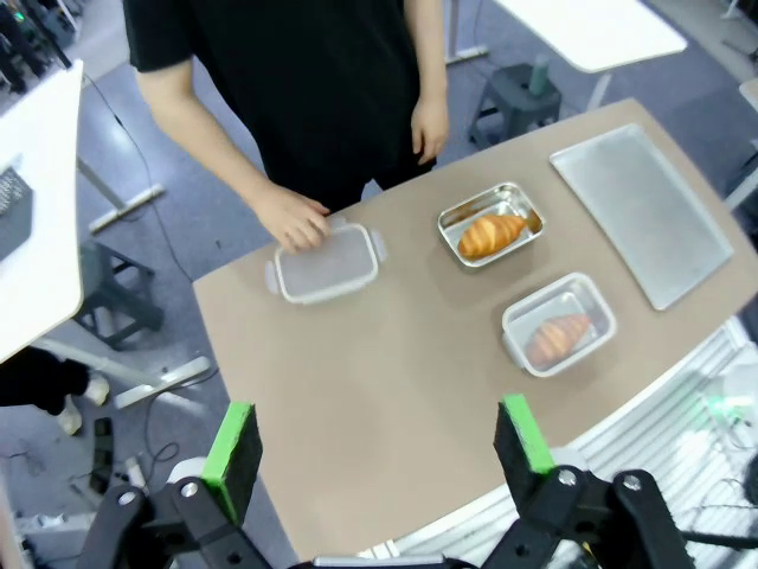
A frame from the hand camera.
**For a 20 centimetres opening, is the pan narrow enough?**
yes

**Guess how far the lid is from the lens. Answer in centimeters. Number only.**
79

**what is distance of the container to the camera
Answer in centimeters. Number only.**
70

